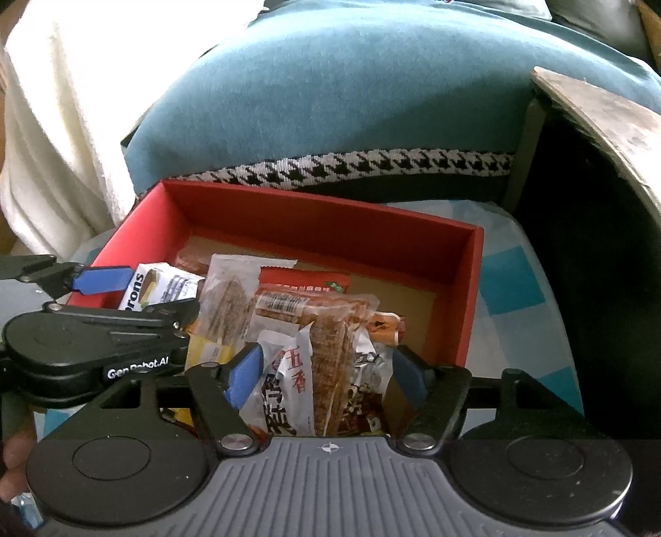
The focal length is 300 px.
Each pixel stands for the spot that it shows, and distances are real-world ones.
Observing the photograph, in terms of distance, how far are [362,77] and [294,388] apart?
0.692 ft

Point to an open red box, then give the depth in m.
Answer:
(314,215), 0.224 m

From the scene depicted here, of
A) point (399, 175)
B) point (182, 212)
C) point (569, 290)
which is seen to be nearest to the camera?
point (569, 290)

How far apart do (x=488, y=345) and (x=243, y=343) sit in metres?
0.177

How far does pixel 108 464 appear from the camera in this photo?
4.0cm

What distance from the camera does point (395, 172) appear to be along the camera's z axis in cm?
23.8

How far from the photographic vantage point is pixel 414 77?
0.610 ft

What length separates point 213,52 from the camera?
23.0 cm

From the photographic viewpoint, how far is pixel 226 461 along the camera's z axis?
0.164ft

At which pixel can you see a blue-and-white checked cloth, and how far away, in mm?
[512, 281], 226 mm

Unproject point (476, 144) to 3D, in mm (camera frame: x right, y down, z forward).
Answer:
(125, -112, 220)

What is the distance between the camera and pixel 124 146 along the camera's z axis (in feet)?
0.743

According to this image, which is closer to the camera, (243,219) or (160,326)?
(160,326)

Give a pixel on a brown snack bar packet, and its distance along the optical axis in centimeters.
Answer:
(331, 372), 15.8 centimeters

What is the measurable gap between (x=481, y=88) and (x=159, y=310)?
271mm

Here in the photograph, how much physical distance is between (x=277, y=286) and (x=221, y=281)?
0.166 ft

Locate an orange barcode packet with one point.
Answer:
(289, 306)

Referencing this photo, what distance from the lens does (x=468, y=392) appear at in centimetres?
8.1

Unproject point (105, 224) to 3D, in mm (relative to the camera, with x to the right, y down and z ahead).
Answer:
(-315, -77, 347)

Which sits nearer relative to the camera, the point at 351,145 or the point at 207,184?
the point at 351,145

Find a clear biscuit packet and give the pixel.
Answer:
(229, 302)

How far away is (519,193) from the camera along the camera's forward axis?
0.827 feet
